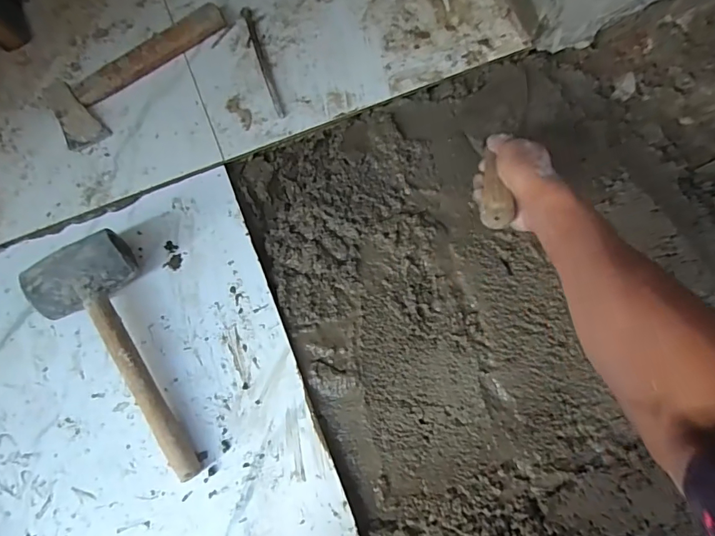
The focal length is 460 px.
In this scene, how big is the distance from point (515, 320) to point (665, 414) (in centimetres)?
24.4

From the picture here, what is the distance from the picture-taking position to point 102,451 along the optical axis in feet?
1.592

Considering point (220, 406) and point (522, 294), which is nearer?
point (220, 406)

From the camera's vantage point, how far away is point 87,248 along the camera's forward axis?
1.644ft

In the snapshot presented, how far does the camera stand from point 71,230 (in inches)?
23.23

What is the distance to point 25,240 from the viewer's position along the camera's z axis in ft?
1.936

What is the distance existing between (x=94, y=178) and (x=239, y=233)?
21.8 cm

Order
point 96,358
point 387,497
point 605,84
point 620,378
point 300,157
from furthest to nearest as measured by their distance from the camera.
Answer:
1. point 605,84
2. point 300,157
3. point 96,358
4. point 387,497
5. point 620,378

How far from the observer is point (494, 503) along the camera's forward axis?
46.8cm

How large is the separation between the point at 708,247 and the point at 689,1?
42.0 centimetres

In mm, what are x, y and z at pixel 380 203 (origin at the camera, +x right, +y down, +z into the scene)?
(28, -80, 594)

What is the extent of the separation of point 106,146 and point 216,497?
47.9cm

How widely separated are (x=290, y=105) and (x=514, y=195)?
13.19 inches

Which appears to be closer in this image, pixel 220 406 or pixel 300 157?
pixel 220 406

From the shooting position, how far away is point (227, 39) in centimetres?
68.9

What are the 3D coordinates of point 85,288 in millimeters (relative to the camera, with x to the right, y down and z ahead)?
(-304, 24, 497)

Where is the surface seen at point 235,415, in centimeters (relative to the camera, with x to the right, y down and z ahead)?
(-13.7, 16.6, 49.6)

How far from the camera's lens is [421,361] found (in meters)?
0.524

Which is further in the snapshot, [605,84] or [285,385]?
[605,84]

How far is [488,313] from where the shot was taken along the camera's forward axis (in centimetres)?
54.4

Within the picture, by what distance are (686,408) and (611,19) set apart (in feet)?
2.061

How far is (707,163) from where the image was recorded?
68.7 centimetres

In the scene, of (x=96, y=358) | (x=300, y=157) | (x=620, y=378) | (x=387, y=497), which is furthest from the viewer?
(x=300, y=157)
